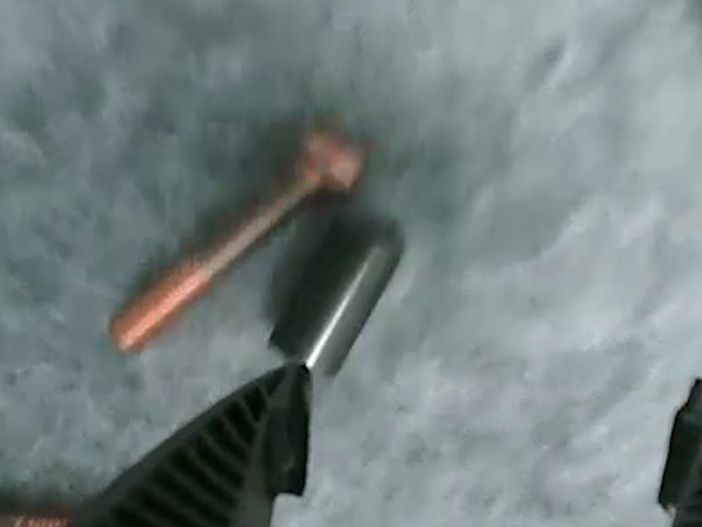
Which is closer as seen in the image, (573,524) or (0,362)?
(573,524)

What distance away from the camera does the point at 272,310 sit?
0.656 ft

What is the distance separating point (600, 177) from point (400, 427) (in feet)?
0.25

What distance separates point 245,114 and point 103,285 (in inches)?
2.20

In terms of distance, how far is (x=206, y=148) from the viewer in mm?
205

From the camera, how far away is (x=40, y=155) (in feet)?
0.69

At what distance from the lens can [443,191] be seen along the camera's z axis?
197mm

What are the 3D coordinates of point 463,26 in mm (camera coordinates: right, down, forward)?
(28, -59, 200)

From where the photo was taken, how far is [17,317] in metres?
0.21

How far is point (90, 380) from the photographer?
205mm

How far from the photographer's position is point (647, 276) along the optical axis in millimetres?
189

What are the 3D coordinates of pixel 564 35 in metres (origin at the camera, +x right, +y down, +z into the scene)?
(0.052, -0.056, 0.196)

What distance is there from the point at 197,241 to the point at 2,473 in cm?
7.4

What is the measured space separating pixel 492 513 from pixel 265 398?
94mm

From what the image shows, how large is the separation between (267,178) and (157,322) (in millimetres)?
44

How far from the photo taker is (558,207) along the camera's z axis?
19.3cm

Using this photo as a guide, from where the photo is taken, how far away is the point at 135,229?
20.6cm

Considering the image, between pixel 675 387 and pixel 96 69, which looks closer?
pixel 675 387

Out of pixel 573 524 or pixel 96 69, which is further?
pixel 96 69

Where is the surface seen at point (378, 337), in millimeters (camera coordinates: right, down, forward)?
(7, 18, 196)
